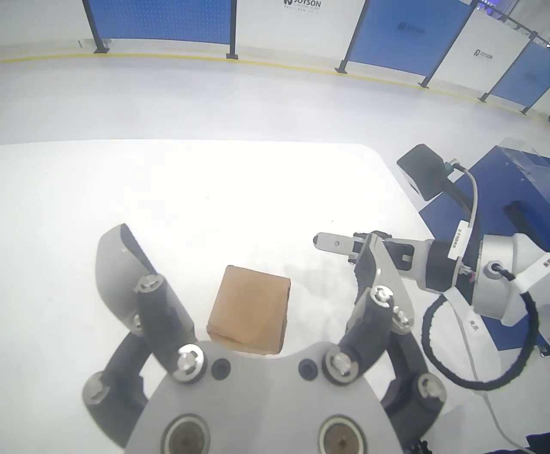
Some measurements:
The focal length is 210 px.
How far is the point at <122, 31> from me, looking through this camera?
Answer: 2.10 m
I want the one farther from the camera, the point at <175, 22> or the point at <395, 89>.
Answer: the point at <395, 89>
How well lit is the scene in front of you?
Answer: The scene is brightly lit, with the white surface looking almost washed out.
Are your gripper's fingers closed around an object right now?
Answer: No, your gripper's fingers are open and not holding anything.
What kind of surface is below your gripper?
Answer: Below your gripper is a smooth, plain white tabletop.
